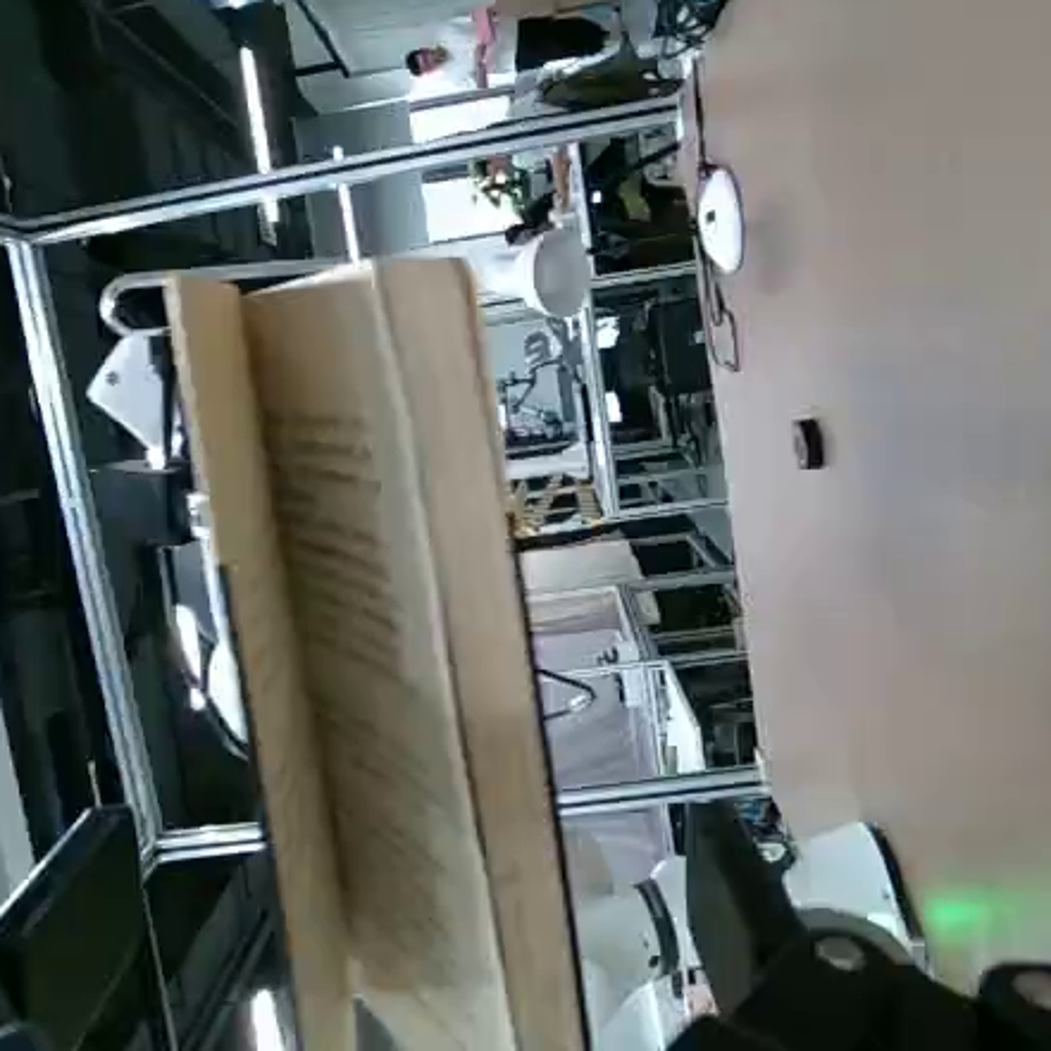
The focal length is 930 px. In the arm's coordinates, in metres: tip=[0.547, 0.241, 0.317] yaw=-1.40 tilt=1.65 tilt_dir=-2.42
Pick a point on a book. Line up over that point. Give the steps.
Book: at (375, 670)
Spot straight below the gripper: right of the picture
Offset right in the picture ≈ 0.002 m
Offset up in the picture ≈ -0.033 m
Picture right, in the arm's axes = (cos(yaw), sin(yaw)) = (cos(-1.40), sin(-1.40)) = (0.170, -0.985)
Picture up, in the arm's axes = (-sin(yaw), cos(yaw)) = (0.985, 0.170)
Move = offset right · picture right + offset up · picture up = 0.002 · (0.170, -0.985) + (-0.033) · (0.985, 0.170) = (-0.032, -0.008) m
New position = tip + move = (0.547, 0.241) + (-0.032, -0.008) = (0.515, 0.233) m
Length of the move = √((-0.032)² + (-0.008)²) = 0.033 m
Lined up already (within 0.02 m)? 0.033 ≥ 0.02, so no
